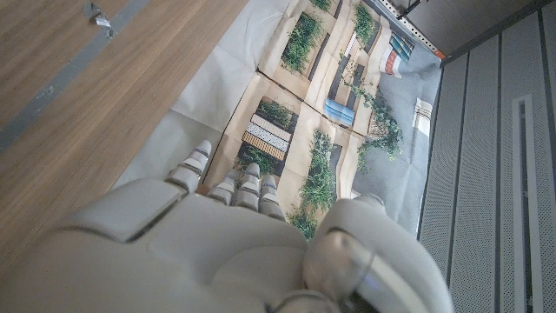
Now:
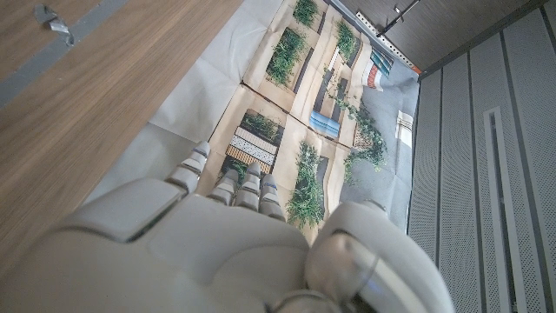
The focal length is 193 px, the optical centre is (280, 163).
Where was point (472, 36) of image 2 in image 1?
[505, 16]
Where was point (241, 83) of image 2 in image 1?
[257, 70]
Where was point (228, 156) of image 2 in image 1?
[244, 142]
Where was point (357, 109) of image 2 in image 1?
[373, 96]
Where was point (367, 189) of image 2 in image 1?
[380, 178]
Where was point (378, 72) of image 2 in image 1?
[397, 58]
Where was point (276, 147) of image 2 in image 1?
[290, 134]
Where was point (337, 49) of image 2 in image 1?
[354, 33]
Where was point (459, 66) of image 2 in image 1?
[488, 50]
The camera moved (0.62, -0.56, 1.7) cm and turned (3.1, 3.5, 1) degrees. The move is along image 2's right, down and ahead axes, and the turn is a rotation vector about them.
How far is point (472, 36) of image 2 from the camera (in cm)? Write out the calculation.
Match in image 1: (505, 16)
Lens distortion: small, but non-square pixels can throw off triangulation
Depth by eye ≈ 174.0 cm
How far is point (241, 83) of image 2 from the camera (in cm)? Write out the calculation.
Match in image 1: (257, 70)
Lens distortion: small, but non-square pixels can throw off triangulation
Depth by eye ≈ 61.7 cm
